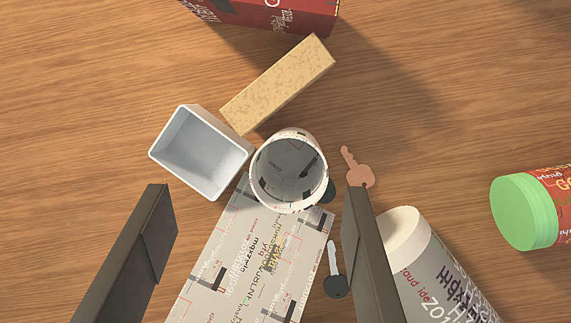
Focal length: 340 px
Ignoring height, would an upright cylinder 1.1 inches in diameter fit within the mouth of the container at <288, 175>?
Yes.
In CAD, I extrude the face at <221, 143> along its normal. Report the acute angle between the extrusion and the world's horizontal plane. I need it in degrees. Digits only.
90
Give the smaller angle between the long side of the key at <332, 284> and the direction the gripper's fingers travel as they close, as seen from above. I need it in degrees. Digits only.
90
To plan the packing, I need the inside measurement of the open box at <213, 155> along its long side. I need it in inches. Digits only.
2.4
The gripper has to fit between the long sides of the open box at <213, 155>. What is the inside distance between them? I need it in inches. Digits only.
1.8
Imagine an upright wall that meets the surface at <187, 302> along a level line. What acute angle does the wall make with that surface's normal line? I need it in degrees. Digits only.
40
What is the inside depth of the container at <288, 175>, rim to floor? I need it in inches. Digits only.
3.2
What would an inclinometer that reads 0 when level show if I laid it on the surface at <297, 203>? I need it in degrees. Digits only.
90
